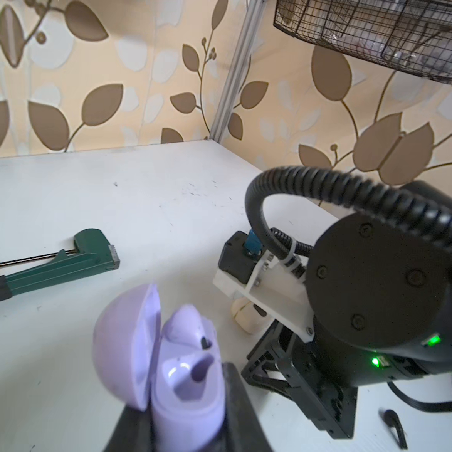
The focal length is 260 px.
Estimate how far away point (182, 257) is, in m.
0.382
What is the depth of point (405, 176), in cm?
59.3
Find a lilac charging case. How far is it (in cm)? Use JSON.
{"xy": [155, 365], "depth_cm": 7.5}
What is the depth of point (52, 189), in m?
0.420
